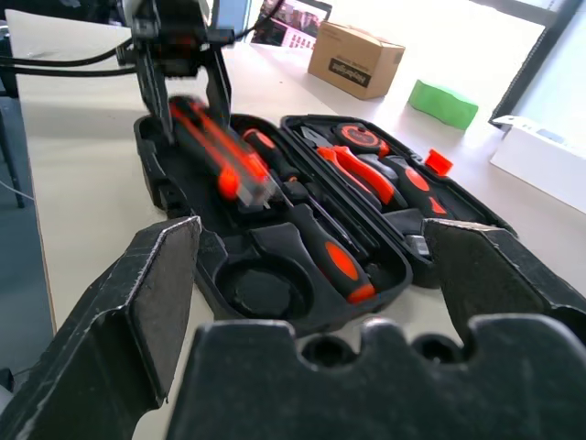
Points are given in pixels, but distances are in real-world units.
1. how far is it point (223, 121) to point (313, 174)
They're about 3.7 inches apart.
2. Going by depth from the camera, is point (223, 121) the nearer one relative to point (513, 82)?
Yes.
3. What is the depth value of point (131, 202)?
The camera is 10.7 inches from point (131, 202).
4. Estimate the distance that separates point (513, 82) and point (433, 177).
They're about 20.8 inches apart.
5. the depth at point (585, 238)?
Maybe 16.3 inches.
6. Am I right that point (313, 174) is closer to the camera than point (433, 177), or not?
Yes.
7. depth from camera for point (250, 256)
The depth is 9.3 inches.
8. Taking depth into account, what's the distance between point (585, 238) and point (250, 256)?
Looks like 16.2 inches.
